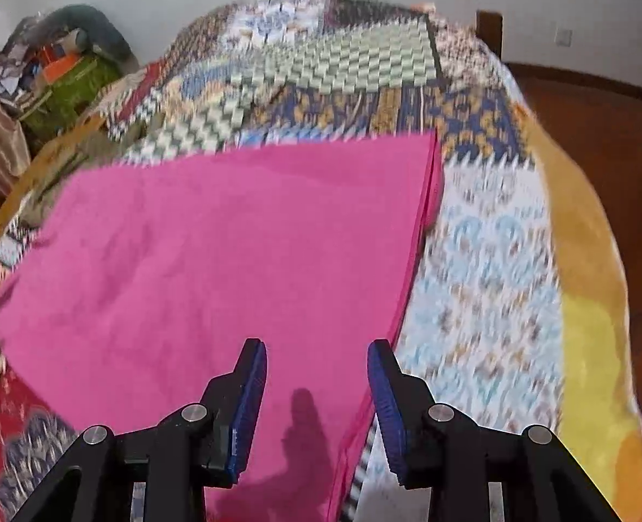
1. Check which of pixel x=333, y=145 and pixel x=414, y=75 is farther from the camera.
pixel x=414, y=75
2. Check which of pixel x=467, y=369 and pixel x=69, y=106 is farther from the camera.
pixel x=69, y=106
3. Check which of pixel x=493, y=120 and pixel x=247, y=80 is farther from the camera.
pixel x=247, y=80
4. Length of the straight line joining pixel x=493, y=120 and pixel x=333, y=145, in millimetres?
147
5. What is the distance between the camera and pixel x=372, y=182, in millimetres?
237
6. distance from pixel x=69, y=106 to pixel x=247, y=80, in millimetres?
1384
